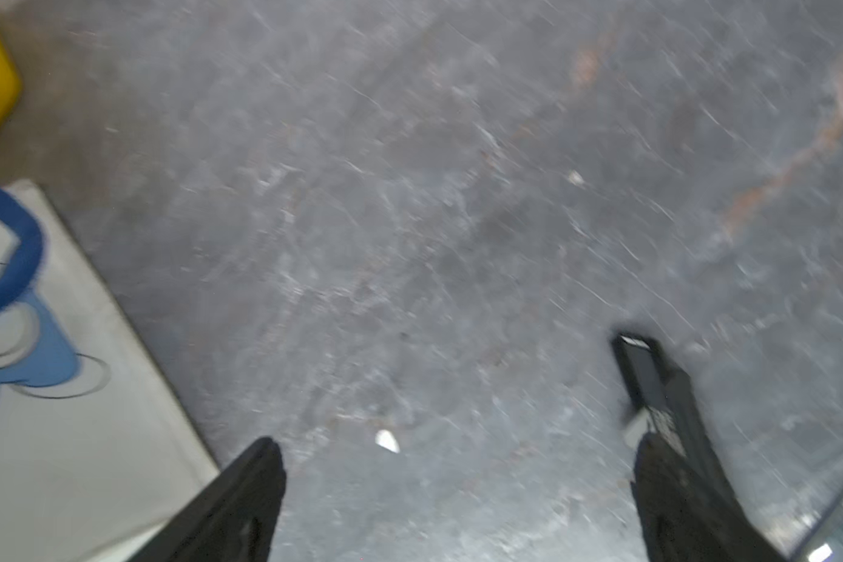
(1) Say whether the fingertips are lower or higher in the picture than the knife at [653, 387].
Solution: Lower.
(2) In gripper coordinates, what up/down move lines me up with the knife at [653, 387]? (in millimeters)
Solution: 50 mm down.
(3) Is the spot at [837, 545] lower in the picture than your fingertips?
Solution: Yes.
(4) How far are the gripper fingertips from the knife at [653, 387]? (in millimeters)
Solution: About 123 mm.
